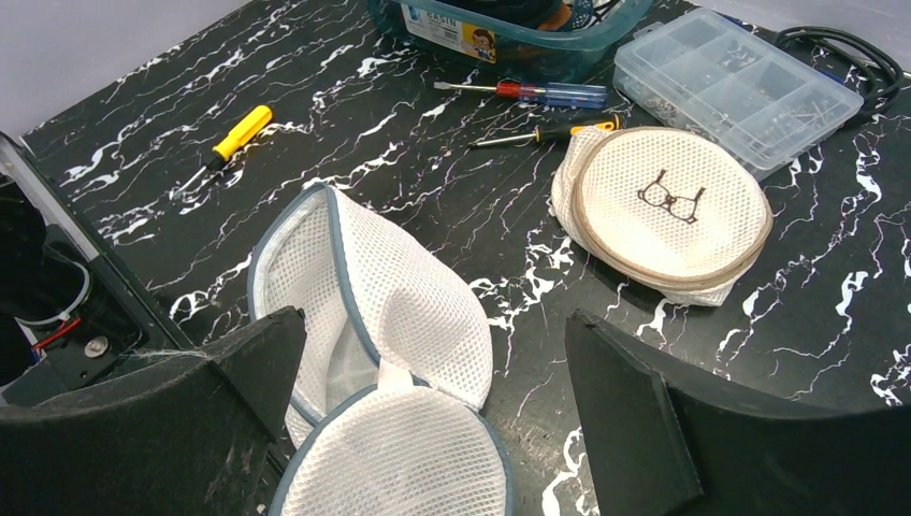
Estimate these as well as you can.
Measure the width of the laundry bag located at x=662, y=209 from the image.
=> 18.7 cm.
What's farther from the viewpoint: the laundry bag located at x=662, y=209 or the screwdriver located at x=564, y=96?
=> The screwdriver.
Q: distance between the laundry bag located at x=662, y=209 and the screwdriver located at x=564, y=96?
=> 17.8 cm.
